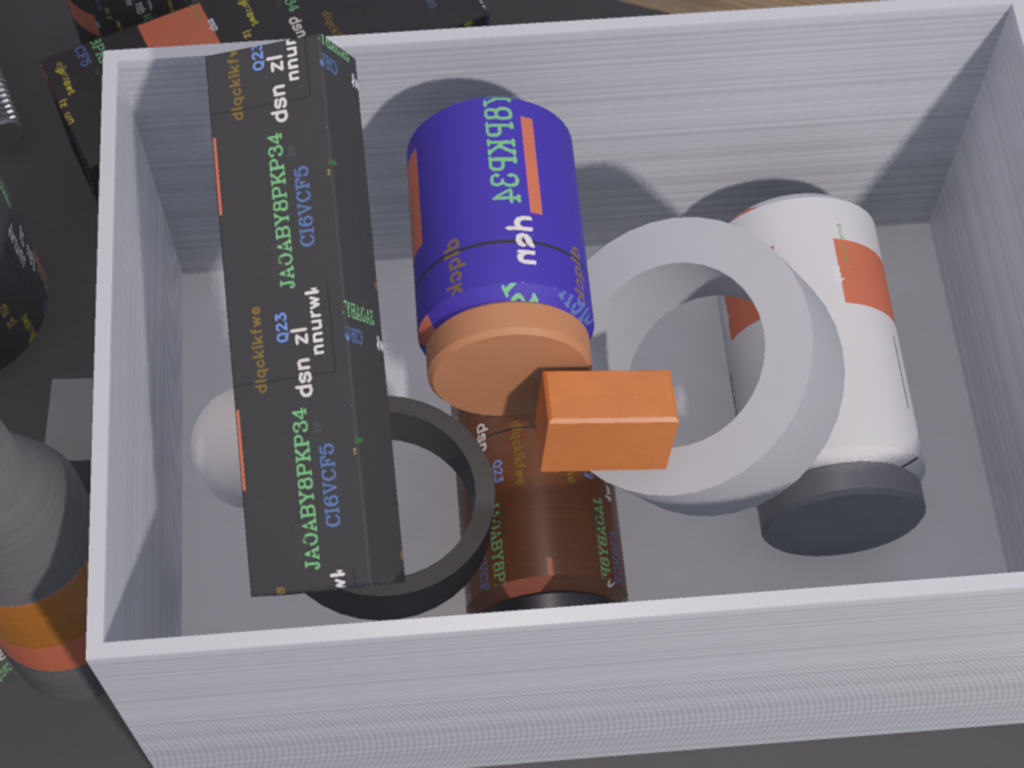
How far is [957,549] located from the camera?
81.2 centimetres

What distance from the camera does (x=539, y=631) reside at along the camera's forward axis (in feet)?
2.050

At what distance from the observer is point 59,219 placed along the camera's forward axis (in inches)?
35.30

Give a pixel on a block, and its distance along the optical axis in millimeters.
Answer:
[605, 420], 672 millimeters

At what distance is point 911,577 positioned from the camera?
80.6cm

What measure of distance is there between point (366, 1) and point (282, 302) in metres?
0.269

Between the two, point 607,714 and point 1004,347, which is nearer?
point 607,714

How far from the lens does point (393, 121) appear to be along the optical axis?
0.782 m

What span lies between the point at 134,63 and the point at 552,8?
295 millimetres

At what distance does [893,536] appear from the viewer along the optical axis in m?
0.791

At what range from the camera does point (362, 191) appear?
68.0cm

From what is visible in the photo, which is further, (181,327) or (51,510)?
(181,327)

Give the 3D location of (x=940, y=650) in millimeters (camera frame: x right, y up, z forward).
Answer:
(162, -101, 680)

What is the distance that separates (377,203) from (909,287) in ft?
0.858

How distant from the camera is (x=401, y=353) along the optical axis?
2.816 ft

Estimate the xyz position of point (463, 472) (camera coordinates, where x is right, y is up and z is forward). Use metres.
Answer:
(-0.020, -0.037, 0.752)

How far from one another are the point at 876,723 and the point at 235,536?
29.4 cm
